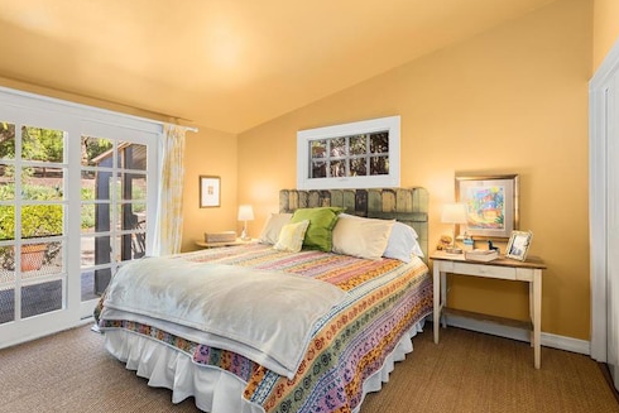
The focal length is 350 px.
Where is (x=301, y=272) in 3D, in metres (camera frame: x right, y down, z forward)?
(-0.07, 0.45, 2.42)

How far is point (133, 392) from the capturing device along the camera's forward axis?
6.97 feet

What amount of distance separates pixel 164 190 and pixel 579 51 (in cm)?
391

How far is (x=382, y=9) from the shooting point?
2.71 metres

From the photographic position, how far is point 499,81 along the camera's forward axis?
10.7 ft

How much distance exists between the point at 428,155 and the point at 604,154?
1276 millimetres

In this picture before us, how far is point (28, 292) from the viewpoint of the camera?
282 cm

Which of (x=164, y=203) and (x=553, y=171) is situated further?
(x=164, y=203)

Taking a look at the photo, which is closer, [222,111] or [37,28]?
[37,28]

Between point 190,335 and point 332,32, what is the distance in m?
2.50

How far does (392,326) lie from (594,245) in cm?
166

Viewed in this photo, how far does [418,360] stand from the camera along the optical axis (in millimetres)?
2726

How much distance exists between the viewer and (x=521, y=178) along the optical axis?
3156 mm

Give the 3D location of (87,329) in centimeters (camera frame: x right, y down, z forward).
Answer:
(-204, 112, 309)

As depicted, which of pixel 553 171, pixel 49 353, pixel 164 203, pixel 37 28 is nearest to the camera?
pixel 37 28

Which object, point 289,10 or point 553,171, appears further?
point 553,171

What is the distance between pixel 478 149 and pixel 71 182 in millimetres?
3694

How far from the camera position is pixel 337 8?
2.60 meters

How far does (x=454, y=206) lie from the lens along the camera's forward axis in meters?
3.15

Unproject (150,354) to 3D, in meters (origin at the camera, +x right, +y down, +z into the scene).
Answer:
(-1.03, 0.95, 2.21)

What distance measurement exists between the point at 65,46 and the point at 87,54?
169 millimetres

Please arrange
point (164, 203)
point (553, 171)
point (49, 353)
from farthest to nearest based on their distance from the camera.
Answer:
point (164, 203)
point (553, 171)
point (49, 353)

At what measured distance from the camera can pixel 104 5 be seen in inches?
84.2
